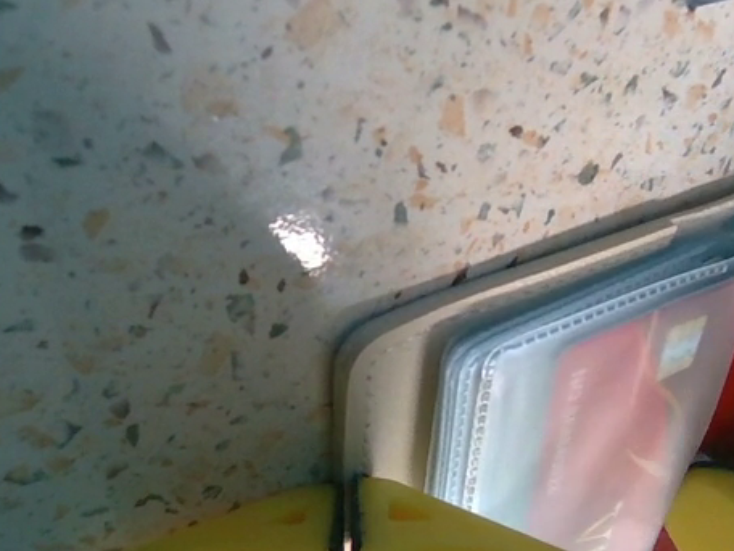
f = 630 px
| sensor-to-spot at pixel x=531, y=405 distance | 9.0 cm |
| depth to the spot at pixel x=280, y=464 | 8.2 cm |
| depth to the spot at pixel x=530, y=498 | 10.2 cm |
| measured depth of the spot at pixel x=350, y=405 | 8.0 cm |
